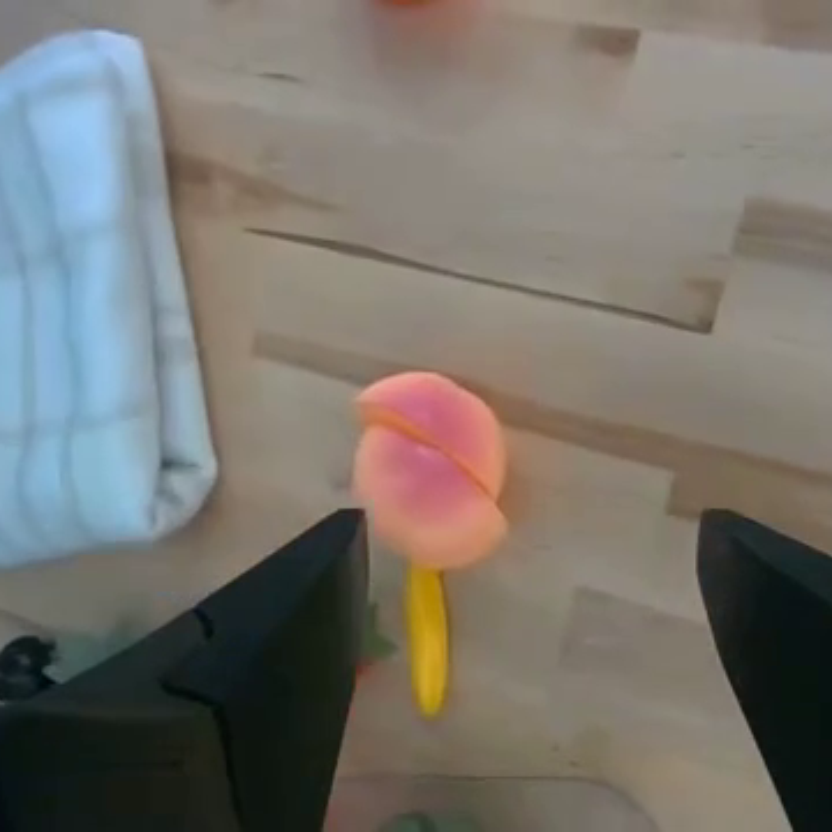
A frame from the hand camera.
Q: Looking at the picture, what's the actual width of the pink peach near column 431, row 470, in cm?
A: 4.6 centimeters
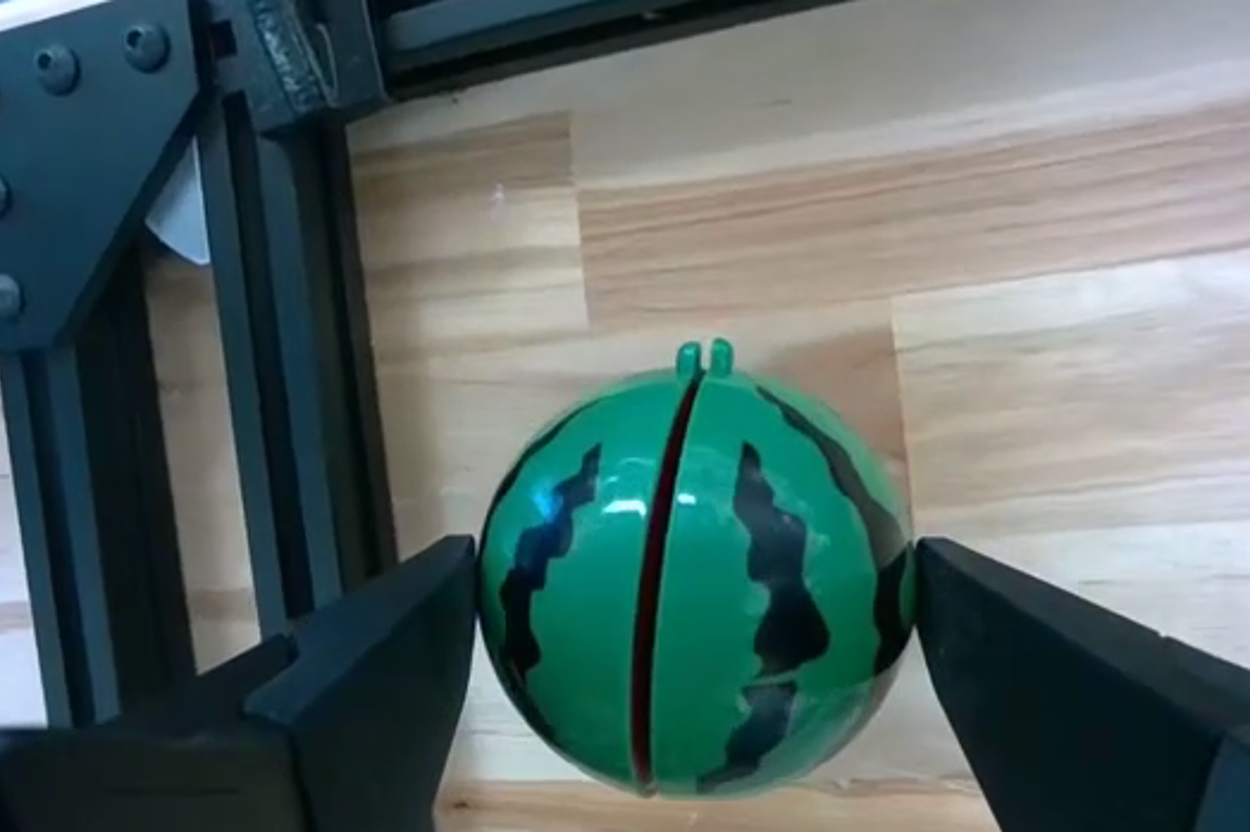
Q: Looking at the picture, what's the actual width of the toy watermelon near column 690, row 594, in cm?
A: 5.8 centimeters
